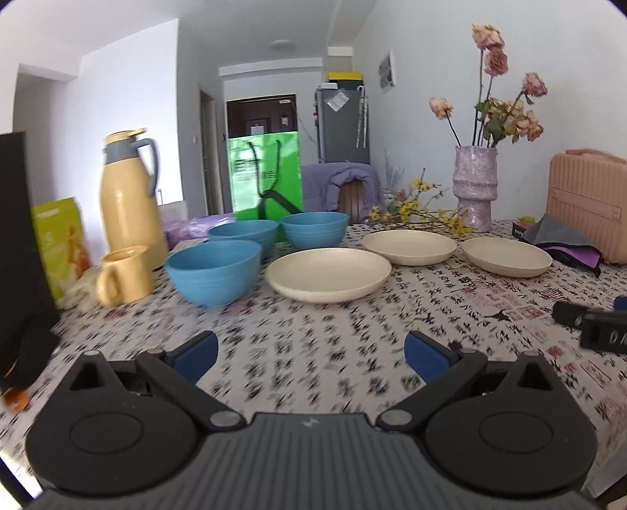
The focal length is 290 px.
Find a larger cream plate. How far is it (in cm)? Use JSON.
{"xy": [323, 275], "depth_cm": 50.8}
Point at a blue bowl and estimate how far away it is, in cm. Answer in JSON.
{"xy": [210, 273], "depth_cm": 35.7}
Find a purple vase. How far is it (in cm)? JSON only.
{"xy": [475, 183], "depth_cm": 68.3}
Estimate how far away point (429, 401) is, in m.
0.07
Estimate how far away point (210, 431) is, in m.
0.05
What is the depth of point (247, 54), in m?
3.48
